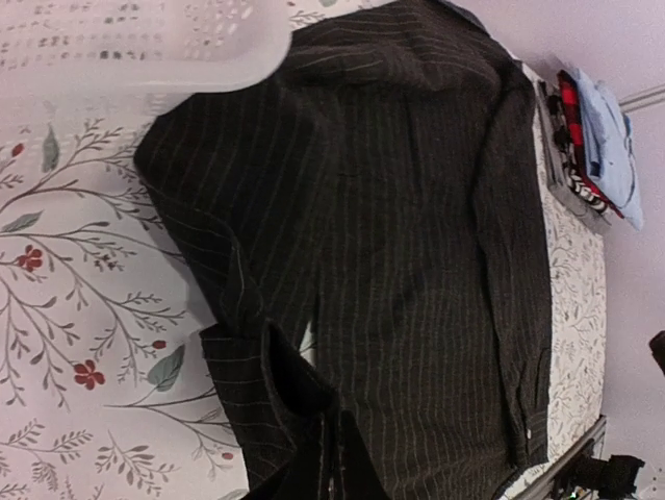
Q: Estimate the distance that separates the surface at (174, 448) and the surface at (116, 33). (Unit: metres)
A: 0.280 m.
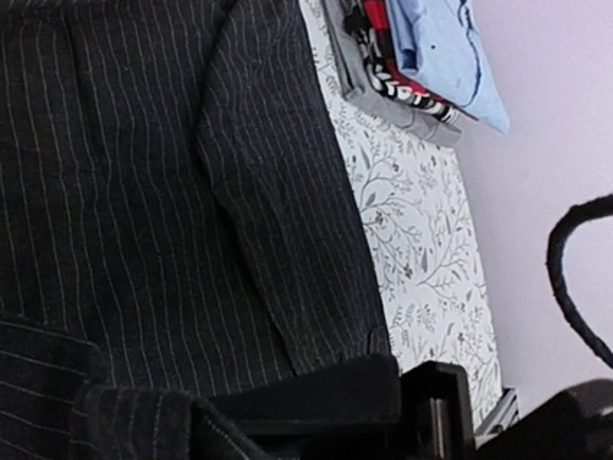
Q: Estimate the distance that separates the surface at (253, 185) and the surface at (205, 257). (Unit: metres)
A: 0.069 m.
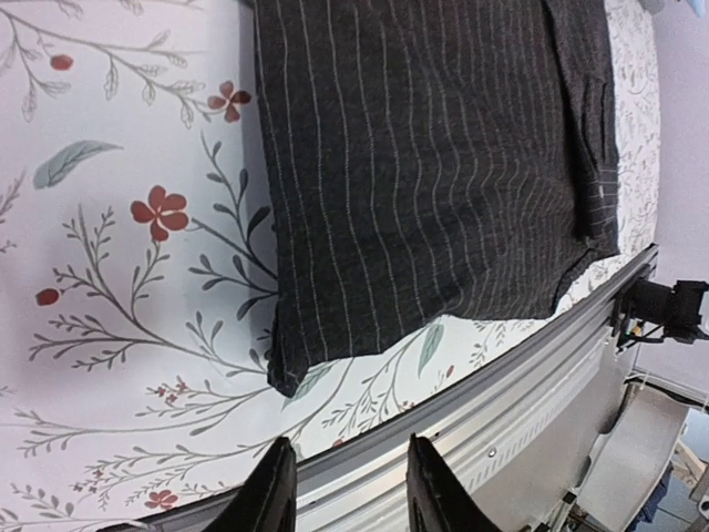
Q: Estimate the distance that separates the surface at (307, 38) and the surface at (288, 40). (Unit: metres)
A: 0.008 m.
